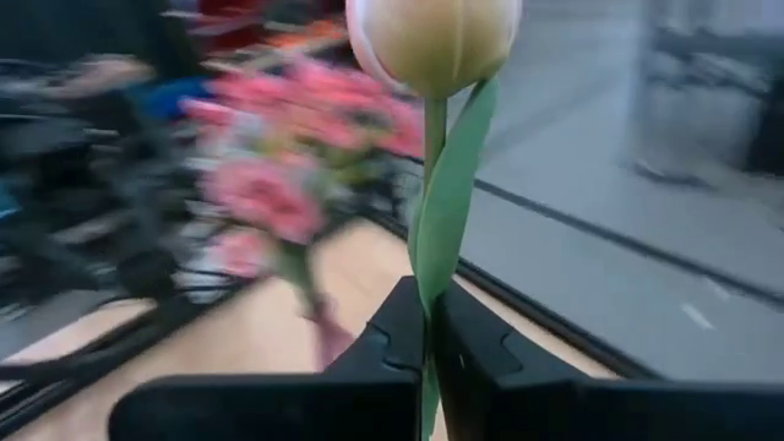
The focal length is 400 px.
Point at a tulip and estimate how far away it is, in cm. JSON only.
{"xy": [431, 44], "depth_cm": 8.0}
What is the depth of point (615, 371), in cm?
42.3
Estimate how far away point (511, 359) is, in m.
0.062
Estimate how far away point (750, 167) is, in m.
1.929
